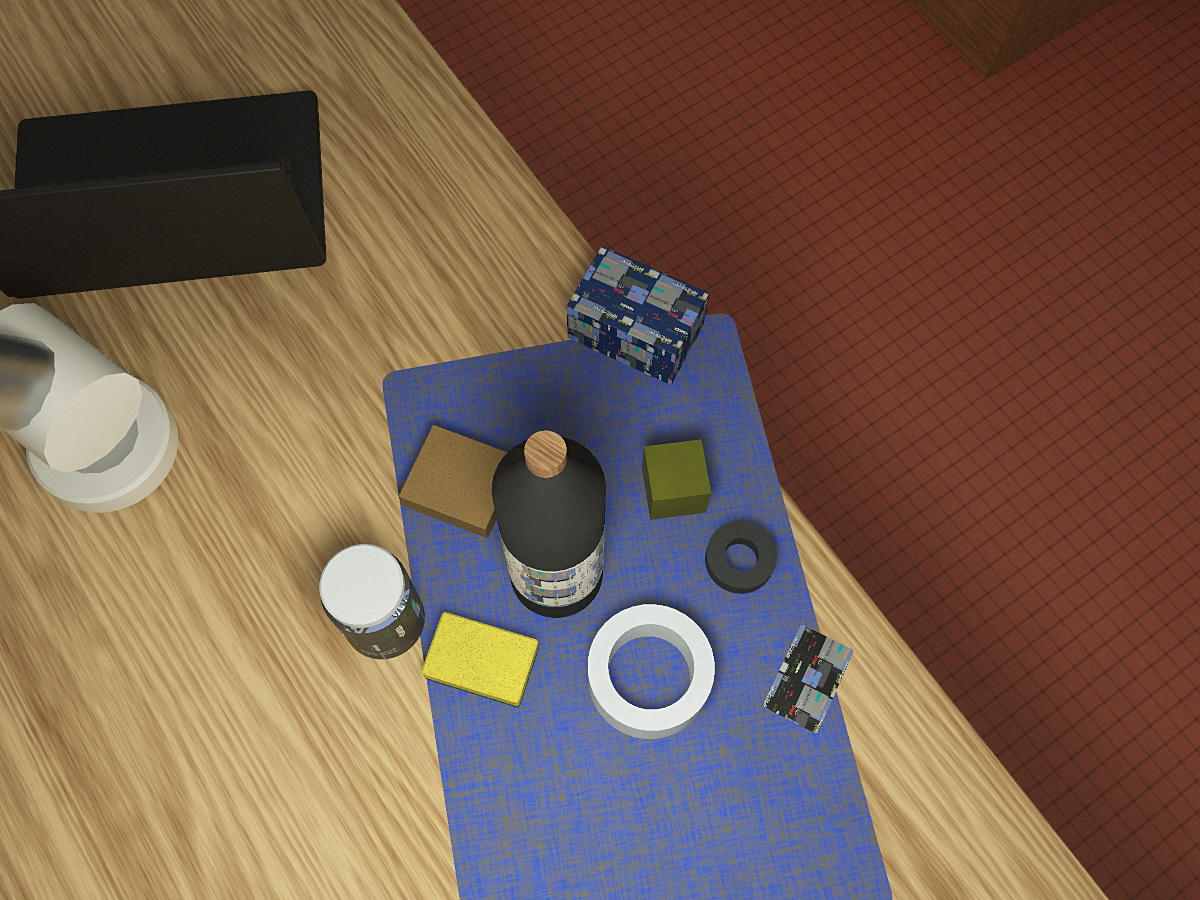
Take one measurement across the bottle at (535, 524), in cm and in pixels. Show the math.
Actual span ≈ 8.3 cm
Opposite edges: (498, 524), (604, 524)
Apparent span = 604 - 498 = 106 px
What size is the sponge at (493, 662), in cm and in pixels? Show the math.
Actual span ≈ 9.3 cm
Opposite edges: (431, 643), (529, 674)
Apparent span = √((529 - 431)² + (674 - 643)²) = 103 px
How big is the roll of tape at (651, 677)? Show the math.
Actual span ≈ 11.7 cm
Opposite edges: (651, 604), (651, 738)
Apparent span = 738 - 604 = 134 px
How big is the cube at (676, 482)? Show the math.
Actual span ≈ 7.0 cm
Opposite edges: (671, 443), (681, 515)
Apparent span = √((681 - 671)² + (515 - 443)²) = 73 px
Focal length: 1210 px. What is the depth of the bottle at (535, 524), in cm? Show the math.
Depth = focal length × actual span / apparent span = 1210 × 8.3 / 106 = 94.7 cm
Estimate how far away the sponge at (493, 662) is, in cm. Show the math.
Depth = focal length × actual span / apparent span = 1210 × 9.3 / 103 = 109.3 cm
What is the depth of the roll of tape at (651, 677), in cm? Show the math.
Depth = focal length × actual span / apparent span = 1210 × 11.7 / 134 = 105.6 cm
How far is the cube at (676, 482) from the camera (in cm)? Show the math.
Depth = focal length × actual span / apparent span = 1210 × 7.0 / 73 = 116.0 cm
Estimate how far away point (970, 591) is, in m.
1.785
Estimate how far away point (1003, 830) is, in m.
1.062
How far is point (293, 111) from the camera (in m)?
1.326
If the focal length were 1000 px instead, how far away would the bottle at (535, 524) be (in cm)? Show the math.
Depth = focal length × actual span / apparent span = 1000 × 8.3 / 106 = 78.3 cm
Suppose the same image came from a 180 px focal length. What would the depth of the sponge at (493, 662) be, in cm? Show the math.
Depth = focal length × actual span / apparent span = 180 × 9.3 / 103 = 16.3 cm
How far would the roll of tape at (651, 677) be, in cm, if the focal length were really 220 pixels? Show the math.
Depth = focal length × actual span / apparent span = 220 × 11.7 / 134 = 19.2 cm
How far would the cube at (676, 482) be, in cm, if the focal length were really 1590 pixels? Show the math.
Depth = focal length × actual span / apparent span = 1590 × 7.0 / 73 = 152.5 cm
